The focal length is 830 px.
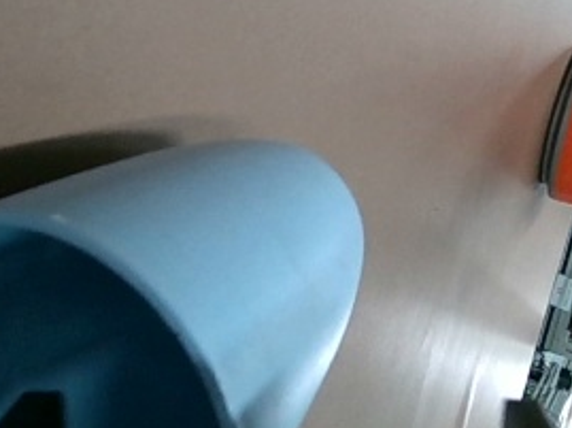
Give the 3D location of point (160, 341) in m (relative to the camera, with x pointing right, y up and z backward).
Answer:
(-0.031, -0.031, -0.210)

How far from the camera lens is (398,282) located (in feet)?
1.612

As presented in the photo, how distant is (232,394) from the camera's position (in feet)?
0.461

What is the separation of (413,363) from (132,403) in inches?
16.47

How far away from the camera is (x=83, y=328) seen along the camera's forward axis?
20.2 cm

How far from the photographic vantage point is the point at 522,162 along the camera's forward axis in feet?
2.496

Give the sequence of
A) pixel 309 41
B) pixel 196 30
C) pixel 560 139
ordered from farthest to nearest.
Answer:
pixel 560 139 → pixel 309 41 → pixel 196 30

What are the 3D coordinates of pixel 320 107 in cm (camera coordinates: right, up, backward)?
(1.3, 4.1, -31.3)

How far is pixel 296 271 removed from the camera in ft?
0.582

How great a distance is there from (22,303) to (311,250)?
6.5 centimetres

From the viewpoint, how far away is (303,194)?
0.201m

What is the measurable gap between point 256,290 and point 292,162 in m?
0.060

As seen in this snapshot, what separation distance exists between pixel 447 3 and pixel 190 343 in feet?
1.052

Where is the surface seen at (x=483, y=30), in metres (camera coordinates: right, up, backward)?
(0.122, 0.113, -0.494)

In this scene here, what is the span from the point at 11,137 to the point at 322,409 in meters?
0.290

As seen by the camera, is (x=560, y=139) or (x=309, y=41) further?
(x=560, y=139)

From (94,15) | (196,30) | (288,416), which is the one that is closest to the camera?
(288,416)

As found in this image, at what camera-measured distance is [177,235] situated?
0.152m

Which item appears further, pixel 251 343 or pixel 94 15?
pixel 94 15

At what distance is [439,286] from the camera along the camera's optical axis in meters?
0.591

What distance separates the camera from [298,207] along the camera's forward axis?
0.194 m

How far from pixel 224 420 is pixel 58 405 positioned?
36 millimetres

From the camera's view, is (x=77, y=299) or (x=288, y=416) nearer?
(x=288, y=416)
